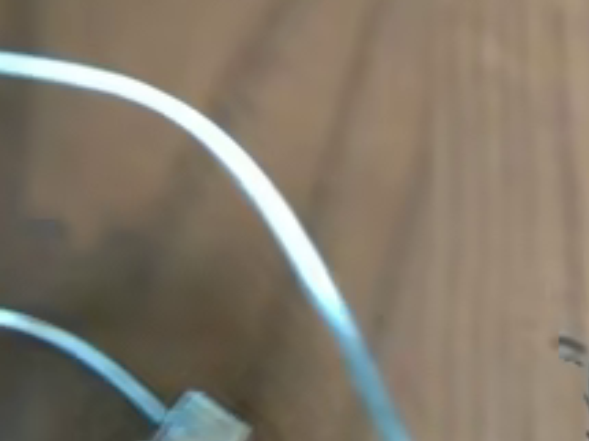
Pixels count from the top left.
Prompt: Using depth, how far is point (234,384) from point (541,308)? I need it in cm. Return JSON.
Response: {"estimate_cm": 5.9}

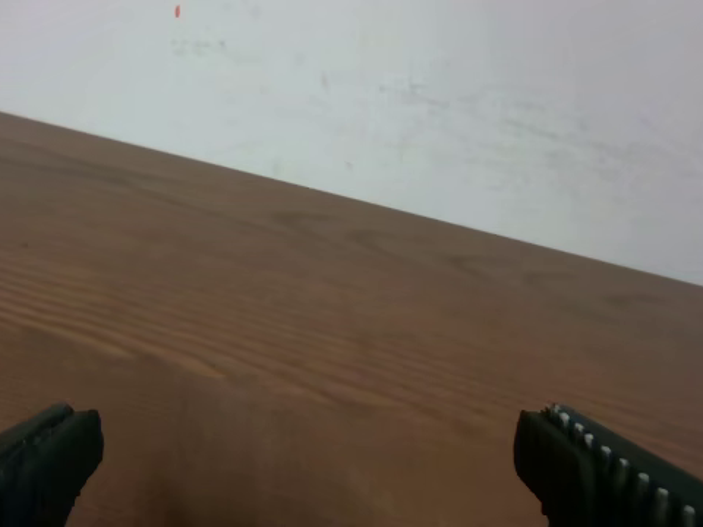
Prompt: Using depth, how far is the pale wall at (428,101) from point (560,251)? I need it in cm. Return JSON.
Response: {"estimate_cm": 27.3}

